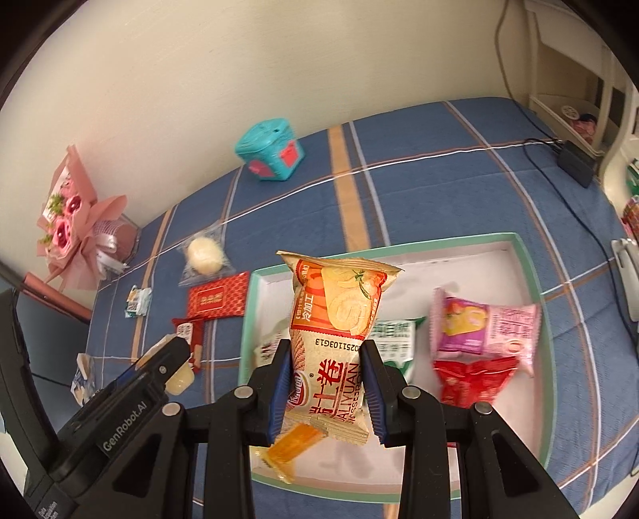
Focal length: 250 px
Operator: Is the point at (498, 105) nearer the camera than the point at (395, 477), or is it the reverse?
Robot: The point at (395, 477)
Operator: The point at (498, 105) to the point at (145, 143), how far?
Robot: 75.4 cm
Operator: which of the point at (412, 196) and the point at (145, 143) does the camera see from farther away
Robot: The point at (145, 143)
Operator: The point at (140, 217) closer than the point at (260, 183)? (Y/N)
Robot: N
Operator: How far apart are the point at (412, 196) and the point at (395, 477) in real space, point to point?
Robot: 30.4 cm
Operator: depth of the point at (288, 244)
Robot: 30.9 cm
